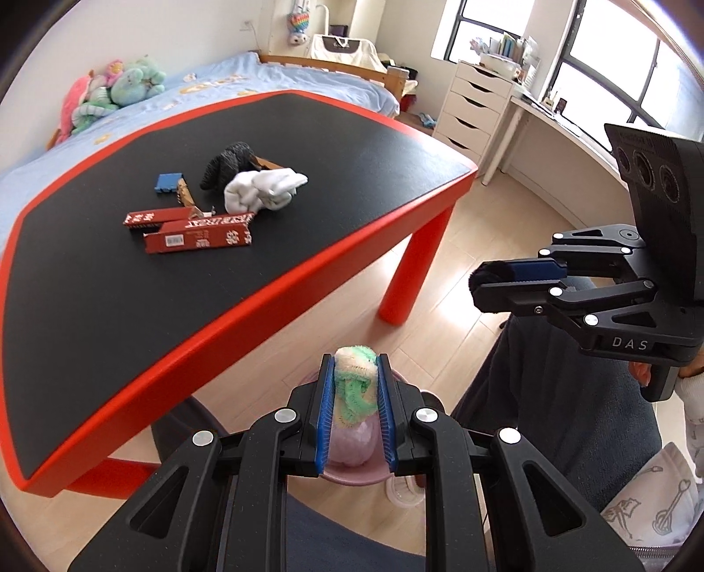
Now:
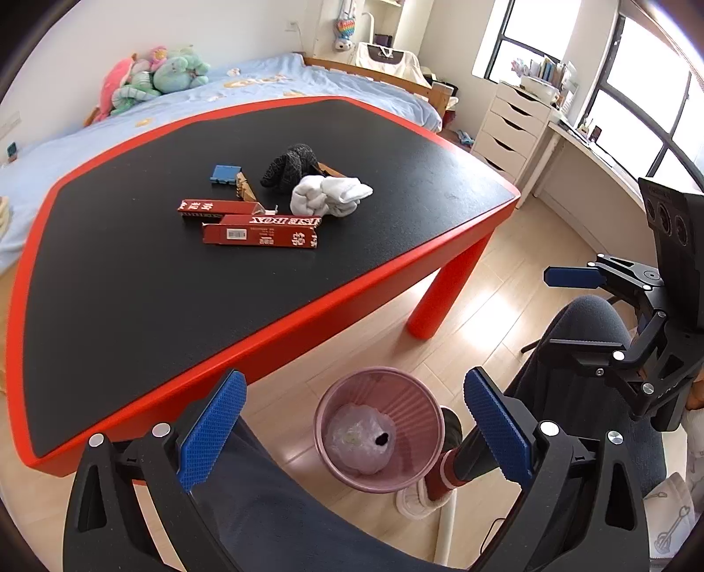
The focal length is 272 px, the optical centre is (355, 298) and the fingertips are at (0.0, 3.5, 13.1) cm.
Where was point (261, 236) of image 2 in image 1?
[197, 239]
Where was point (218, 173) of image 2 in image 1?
[162, 182]
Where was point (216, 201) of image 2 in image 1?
[157, 210]
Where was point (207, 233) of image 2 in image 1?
[149, 243]
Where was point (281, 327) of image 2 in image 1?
[216, 327]
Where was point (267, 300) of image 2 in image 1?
[203, 302]
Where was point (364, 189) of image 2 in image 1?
[297, 179]
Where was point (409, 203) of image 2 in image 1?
[353, 188]
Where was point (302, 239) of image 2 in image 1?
[235, 237]
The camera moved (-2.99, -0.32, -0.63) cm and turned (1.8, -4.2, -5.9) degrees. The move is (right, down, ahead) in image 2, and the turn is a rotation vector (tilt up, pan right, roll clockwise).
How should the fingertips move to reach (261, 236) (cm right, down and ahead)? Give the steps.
Match in image 1: (197, 239)
Lens distortion: too large to triangulate
Depth by eye: about 19.6 cm
Right of the camera: about -7.1 cm
Down from the camera: about -4.7 cm
Offset = (right, down, depth) - fingertips = (-7.1, -4.7, 19.6) - (0.0, 3.5, 13.1) = (-7.1, -8.2, 6.5) cm
Between the fingers? no
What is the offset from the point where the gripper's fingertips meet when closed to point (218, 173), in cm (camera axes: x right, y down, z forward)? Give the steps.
Match in image 1: (162, 182)
Lens distortion: too large to triangulate
Depth by eye: about 24.0 cm
Right of the camera: about -14.5 cm
Down from the camera: about -13.3 cm
Offset = (right, down, depth) - fingertips = (-14.5, -13.3, 24.0) - (0.0, 3.5, 13.1) = (-14.5, -16.8, 10.9) cm
Between the fingers? no
